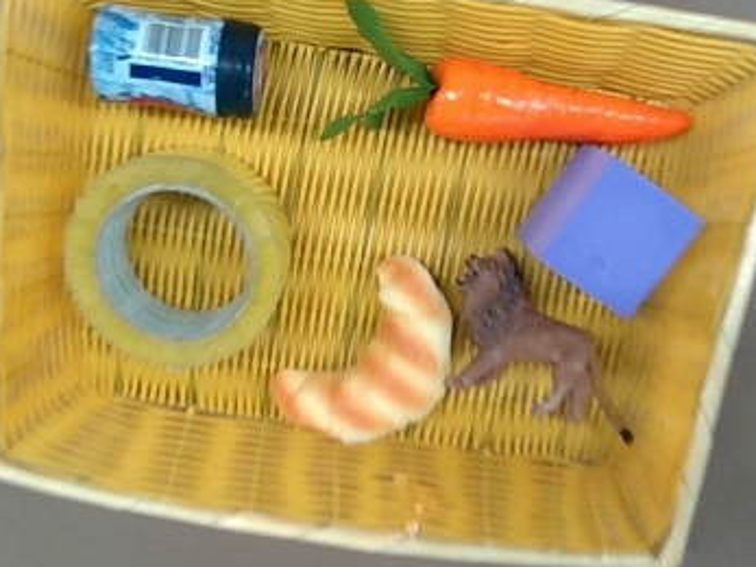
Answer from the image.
Ignore everything else; how wide is the tape at (171, 336)? No need to be exact. Around 4 inches.
How far does the camera sit from the tape at (171, 336)? No need to be exact. Around 18 inches.
